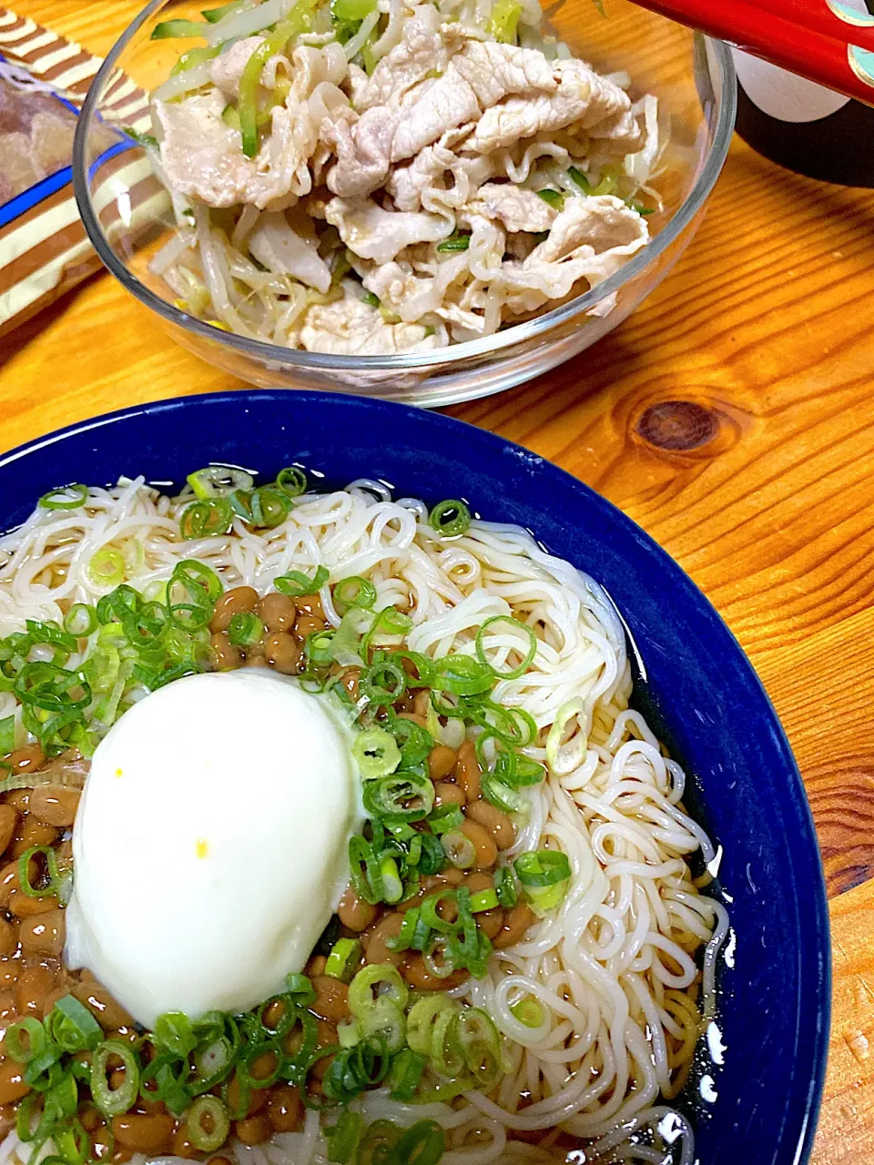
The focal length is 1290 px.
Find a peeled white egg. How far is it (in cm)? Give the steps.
Pixel: (212, 843)
Edge pixels: (138, 1020), (275, 674)
Span in the image = √((275 − 138)² + (1020 − 674)²) = 372 px
True span ≈ 5.8 cm
Distance from the camera = focal length × true span / span in the image = 1290 × 5.8 / 372 = 20.1 cm
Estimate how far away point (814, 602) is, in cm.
24.8
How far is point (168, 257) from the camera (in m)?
0.271
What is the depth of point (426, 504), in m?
0.251
